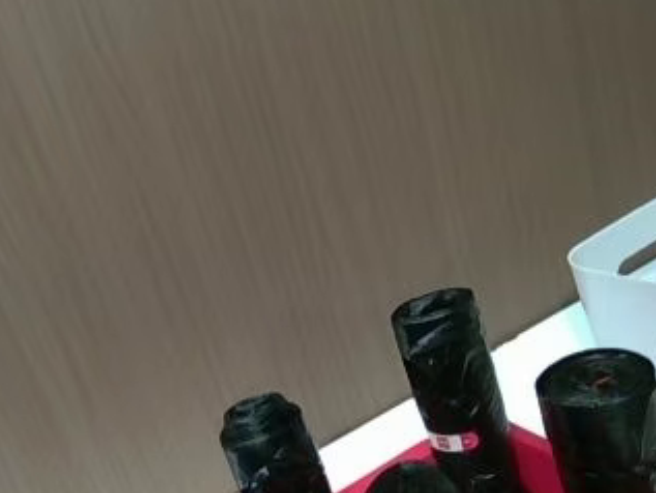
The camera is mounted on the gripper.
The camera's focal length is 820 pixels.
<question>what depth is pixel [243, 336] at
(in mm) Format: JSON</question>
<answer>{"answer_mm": 601}</answer>
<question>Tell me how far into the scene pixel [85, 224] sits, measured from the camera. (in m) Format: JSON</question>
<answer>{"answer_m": 0.53}</answer>
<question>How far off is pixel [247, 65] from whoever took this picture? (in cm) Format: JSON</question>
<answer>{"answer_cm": 57}</answer>
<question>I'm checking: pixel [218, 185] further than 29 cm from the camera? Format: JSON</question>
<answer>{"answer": true}</answer>
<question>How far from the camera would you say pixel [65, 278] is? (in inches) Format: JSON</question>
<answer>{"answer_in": 21}</answer>
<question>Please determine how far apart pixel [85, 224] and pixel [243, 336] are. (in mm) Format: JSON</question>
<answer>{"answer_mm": 144}</answer>
